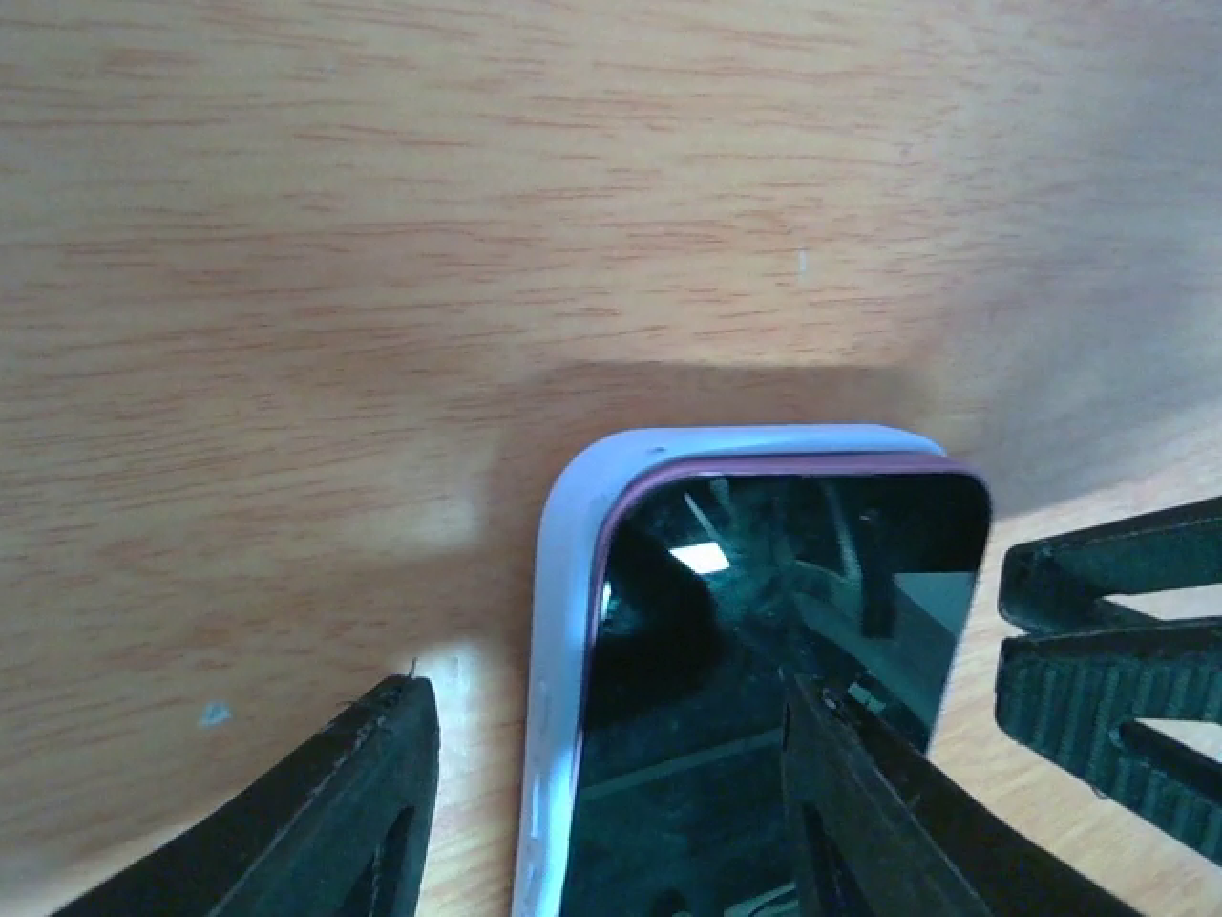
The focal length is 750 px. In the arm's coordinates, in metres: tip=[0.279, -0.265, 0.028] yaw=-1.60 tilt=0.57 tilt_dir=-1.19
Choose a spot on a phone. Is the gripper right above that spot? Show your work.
Phone: pixel (718, 558)
Where the gripper would land: (601, 709)
Offset right in the picture ≈ 0.016 m
Offset up in the picture ≈ 0.018 m
Picture right, in the arm's axes = (cos(yaw), sin(yaw)) = (cos(-1.60), sin(-1.60)) = (-0.029, -1.000)
Picture up, in the arm's axes = (-sin(yaw), cos(yaw)) = (1.000, -0.029)
Move = offset right · picture right + offset up · picture up = 0.016 · (-0.029, -1.000) + 0.018 · (1.000, -0.029) = (0.018, -0.017) m
New position = tip + move = (0.279, -0.265) + (0.018, -0.017) = (0.297, -0.282) m
Length of the move = √(0.018² + (-0.017)²) = 0.025 m
Lined up (within 0.02 m)? 0.025 ≥ 0.02, so no
